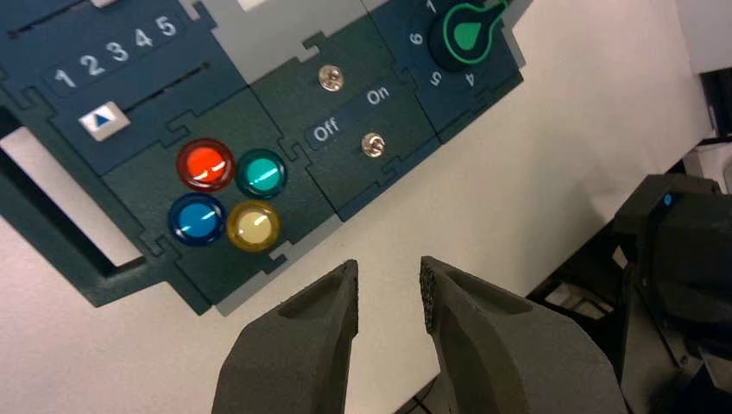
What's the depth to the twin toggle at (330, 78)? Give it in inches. 9.9 in
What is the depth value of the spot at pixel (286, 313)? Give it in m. 0.091 m
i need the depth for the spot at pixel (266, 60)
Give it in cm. 23.7 cm
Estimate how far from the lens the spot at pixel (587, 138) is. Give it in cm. 46.8 cm
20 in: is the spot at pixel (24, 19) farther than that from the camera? no
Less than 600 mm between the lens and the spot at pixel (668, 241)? yes
